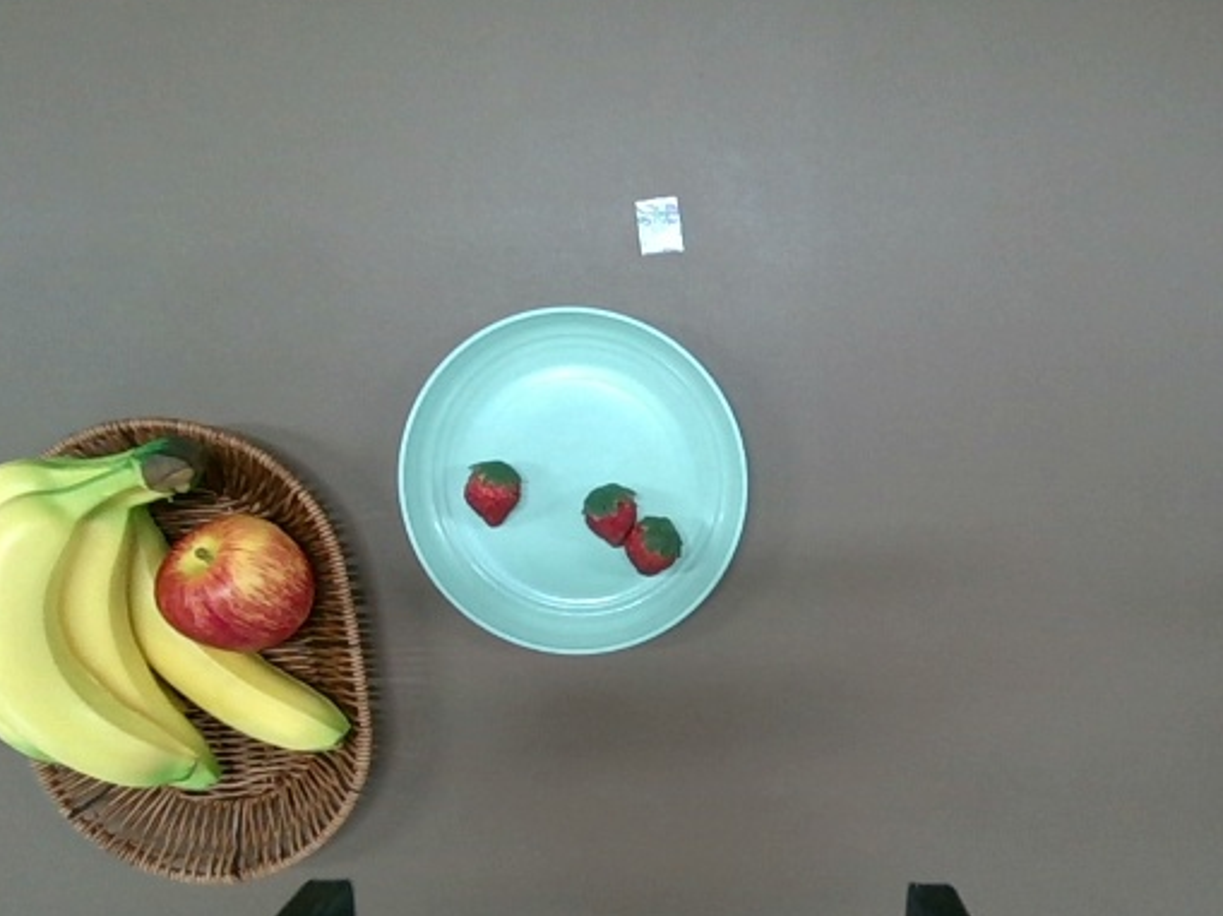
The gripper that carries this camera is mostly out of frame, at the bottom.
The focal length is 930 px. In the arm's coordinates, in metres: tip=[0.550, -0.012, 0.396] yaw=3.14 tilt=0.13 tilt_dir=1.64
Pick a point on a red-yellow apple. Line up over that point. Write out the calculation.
Red-yellow apple: pixel (234, 578)
Where the gripper would land: (668, 515)
Offset right in the picture ≈ -0.228 m
Offset up in the picture ≈ -0.017 m
Picture right, in the arm's axes = (cos(yaw), sin(yaw)) = (cos(3.14), sin(3.14)) = (-1.000, 0.002)
Picture up, in the arm's axes = (-sin(yaw), cos(yaw)) = (-0.002, -1.000)
Move = offset right · picture right + offset up · picture up = -0.228 · (-1.000, 0.002) + (-0.017) · (-0.002, -1.000) = (0.228, 0.017) m
Target = tip + move = (0.550, -0.012) + (0.228, 0.017) = (0.778, 0.005) m
Length of the move = √(0.228² + 0.017²) = 0.229 m
Lined up already (within 0.02 m)? 0.229 ≥ 0.02, so no
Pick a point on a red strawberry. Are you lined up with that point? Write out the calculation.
Red strawberry: pixel (496, 482)
Where the gripper would land: (668, 515)
Offset right in the picture ≈ -0.094 m
Offset up in the picture ≈ 0.025 m
Picture right, in the arm's axes = (cos(yaw), sin(yaw)) = (cos(3.14), sin(3.14)) = (-1.000, 0.002)
Picture up, in the arm's axes = (-sin(yaw), cos(yaw)) = (-0.002, -1.000)
Move = offset right · picture right + offset up · picture up = -0.094 · (-1.000, 0.002) + 0.025 · (-0.002, -1.000) = (0.094, -0.025) m
Target = tip + move = (0.550, -0.012) + (0.094, -0.025) = (0.644, -0.037) m
Length of the move = √(0.094² + (-0.025)²) = 0.097 m
Lined up (within 0.02 m)? 0.097 ≥ 0.02, so no
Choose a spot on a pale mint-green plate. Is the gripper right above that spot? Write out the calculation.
Pale mint-green plate: pixel (585, 397)
Where the gripper would land: (668, 515)
Offset right in the picture ≈ -0.047 m
Offset up in the picture ≈ 0.069 m
Picture right, in the arm's axes = (cos(yaw), sin(yaw)) = (cos(3.14), sin(3.14)) = (-1.000, 0.002)
Picture up, in the arm's axes = (-sin(yaw), cos(yaw)) = (-0.002, -1.000)
Move = offset right · picture right + offset up · picture up = -0.047 · (-1.000, 0.002) + 0.069 · (-0.002, -1.000) = (0.047, -0.069) m
Target = tip + move = (0.550, -0.012) + (0.047, -0.069) = (0.597, -0.081) m
Length of the move = √(0.047² + (-0.069)²) = 0.083 m
Lined up (within 0.02 m)? 0.083 ≥ 0.02, so no
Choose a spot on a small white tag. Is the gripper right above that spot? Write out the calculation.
Small white tag: pixel (661, 234)
Where the gripper would land: (668, 515)
Offset right in the picture ≈ 0.000 m
Offset up in the picture ≈ 0.159 m
Picture right, in the arm's axes = (cos(yaw), sin(yaw)) = (cos(3.14), sin(3.14)) = (-1.000, 0.002)
Picture up, in the arm's axes = (-sin(yaw), cos(yaw)) = (-0.002, -1.000)
Move = offset right · picture right + offset up · picture up = 0.000 · (-1.000, 0.002) + 0.159 · (-0.002, -1.000) = (0.000, -0.159) m
Target = tip + move = (0.550, -0.012) + (0.000, -0.159) = (0.550, -0.171) m
Length of the move = √(0.000² + (-0.159)²) = 0.159 m
Lined up (within 0.02 m)? 0.159 ≥ 0.02, so no
